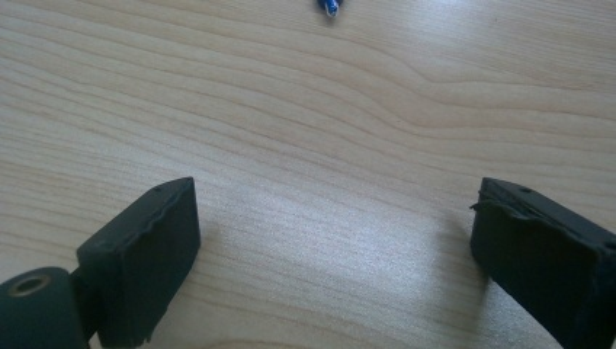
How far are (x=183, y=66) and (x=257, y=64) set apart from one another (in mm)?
32

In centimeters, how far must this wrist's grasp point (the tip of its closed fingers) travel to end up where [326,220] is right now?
1.2

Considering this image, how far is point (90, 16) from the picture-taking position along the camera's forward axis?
152mm

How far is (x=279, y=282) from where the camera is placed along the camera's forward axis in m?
0.096

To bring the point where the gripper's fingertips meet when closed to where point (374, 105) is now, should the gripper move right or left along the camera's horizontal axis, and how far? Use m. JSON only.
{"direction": "right", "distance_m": 0.018}

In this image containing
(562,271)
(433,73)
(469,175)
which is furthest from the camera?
(433,73)

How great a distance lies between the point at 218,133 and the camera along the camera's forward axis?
121 mm

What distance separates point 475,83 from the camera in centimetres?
13.2

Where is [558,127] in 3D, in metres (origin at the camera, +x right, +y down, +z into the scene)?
(0.098, -0.018, 0.122)

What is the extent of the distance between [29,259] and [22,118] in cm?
6.0

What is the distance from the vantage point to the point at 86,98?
0.422ft

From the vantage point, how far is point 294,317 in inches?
3.60

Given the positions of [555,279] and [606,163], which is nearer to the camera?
[555,279]

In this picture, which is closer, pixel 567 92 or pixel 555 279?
pixel 555 279

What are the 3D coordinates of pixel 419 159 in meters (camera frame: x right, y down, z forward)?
(0.041, -0.005, 0.115)

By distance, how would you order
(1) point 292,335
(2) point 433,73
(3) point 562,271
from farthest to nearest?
1. (2) point 433,73
2. (1) point 292,335
3. (3) point 562,271

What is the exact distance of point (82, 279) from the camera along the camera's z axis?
5.6 centimetres

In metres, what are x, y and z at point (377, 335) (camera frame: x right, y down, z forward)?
(0.020, 0.046, 0.089)

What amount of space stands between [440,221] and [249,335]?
0.070 m

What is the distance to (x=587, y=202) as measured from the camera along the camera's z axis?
0.107 m

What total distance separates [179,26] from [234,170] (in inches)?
3.32

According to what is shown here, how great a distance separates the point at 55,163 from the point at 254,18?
10.4 centimetres

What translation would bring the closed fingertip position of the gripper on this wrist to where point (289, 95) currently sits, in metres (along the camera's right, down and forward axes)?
(-0.016, -0.039, 0.017)

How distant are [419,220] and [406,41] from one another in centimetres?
8.6

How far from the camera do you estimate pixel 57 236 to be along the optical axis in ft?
0.335

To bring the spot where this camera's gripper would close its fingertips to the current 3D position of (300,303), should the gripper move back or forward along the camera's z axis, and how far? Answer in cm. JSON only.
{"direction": "back", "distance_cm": 1.9}
